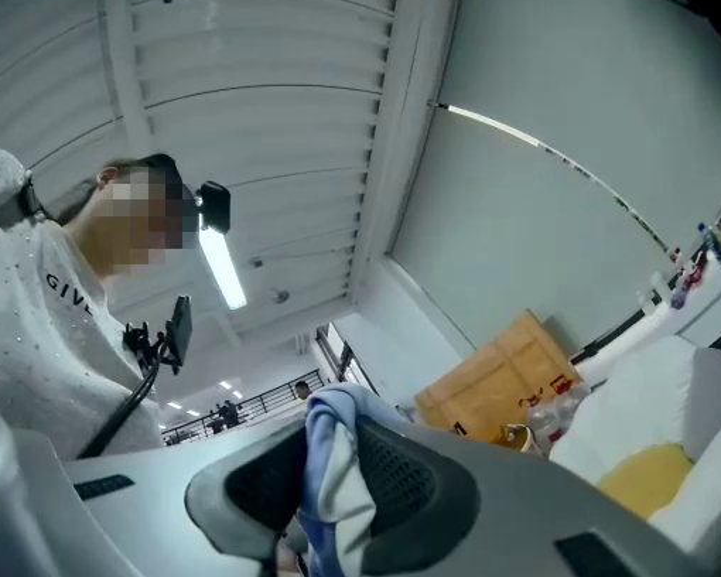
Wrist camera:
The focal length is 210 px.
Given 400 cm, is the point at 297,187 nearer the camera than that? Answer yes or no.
yes

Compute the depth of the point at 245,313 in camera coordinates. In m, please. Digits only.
2.622

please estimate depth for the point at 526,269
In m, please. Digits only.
1.518

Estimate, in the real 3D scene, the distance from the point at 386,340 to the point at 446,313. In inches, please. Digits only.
45.1

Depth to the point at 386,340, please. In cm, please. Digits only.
322.7

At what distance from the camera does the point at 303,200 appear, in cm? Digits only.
206.2

